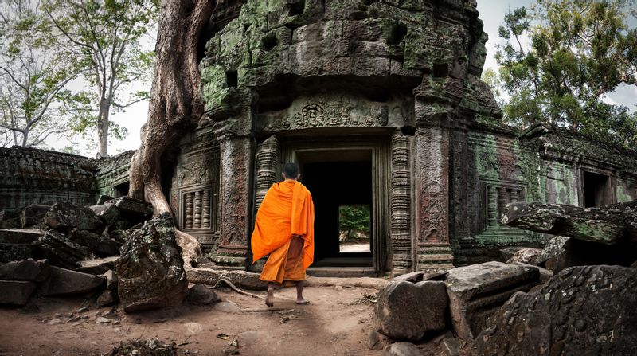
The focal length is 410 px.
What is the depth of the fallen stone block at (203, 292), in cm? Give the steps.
Endpoints: (187, 296), (217, 296)
Real size ≈ 29.9 cm
Size in the image = 217 - 187 = 30 px
Depth = focal length * real size / size in the image = 410 * 29.9 / 30 = 408.6 cm
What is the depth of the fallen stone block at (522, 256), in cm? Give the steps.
Endpoints: (506, 261), (541, 249)
Real size ≈ 40.0 cm
Size in the image = sqrt((541 - 506)^2 + (261 - 249)^2) = 37 px
Depth = focal length * real size / size in the image = 410 * 40.0 / 37 = 443.2 cm
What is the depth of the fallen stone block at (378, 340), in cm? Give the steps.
Endpoints: (367, 341), (389, 341)
Real size ≈ 16.1 cm
Size in the image = 389 - 367 = 22 px
Depth = focal length * real size / size in the image = 410 * 16.1 / 22 = 300.0 cm
